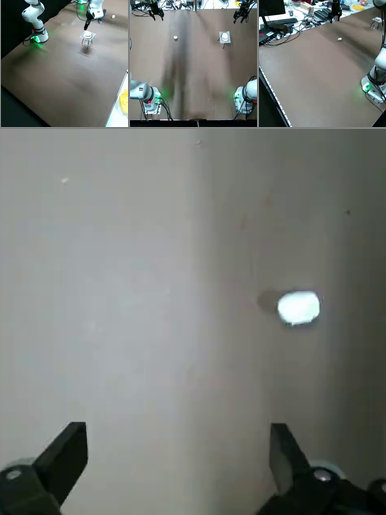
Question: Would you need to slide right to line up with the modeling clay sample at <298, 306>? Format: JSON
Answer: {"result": true}

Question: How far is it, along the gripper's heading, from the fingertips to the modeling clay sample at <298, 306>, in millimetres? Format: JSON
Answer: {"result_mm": 233}

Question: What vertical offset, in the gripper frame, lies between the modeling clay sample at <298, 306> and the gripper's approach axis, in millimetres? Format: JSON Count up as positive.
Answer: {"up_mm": 46}

